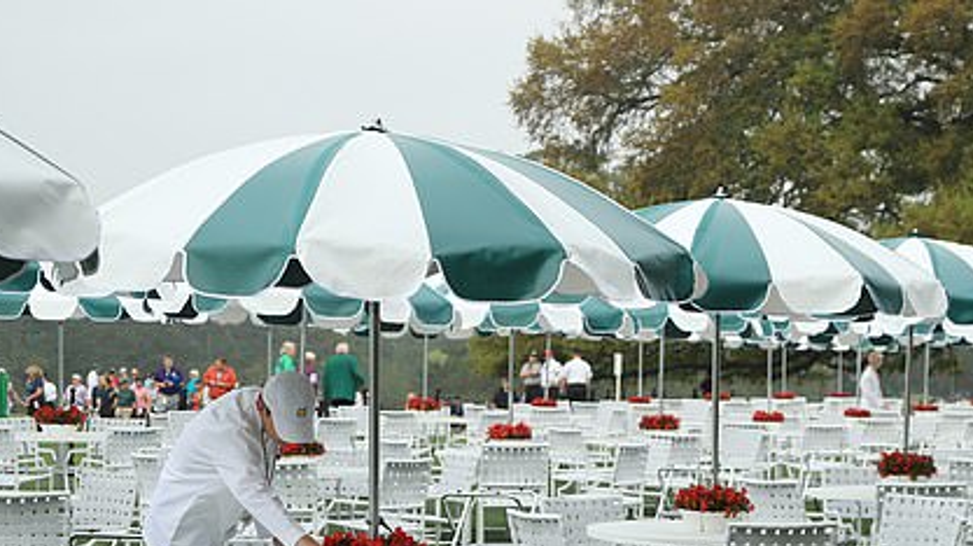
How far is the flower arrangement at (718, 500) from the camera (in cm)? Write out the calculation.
Opposite edges: (675, 495), (753, 506)
True size: about 39.5 cm
Apparent size = sqrt((753 - 675)^2 + (506 - 495)^2) = 79 px
Focal length: about 1860 px
Distance from the camera = focal length * true size / apparent size = 1860 * 39.5 / 79 = 930.0 cm
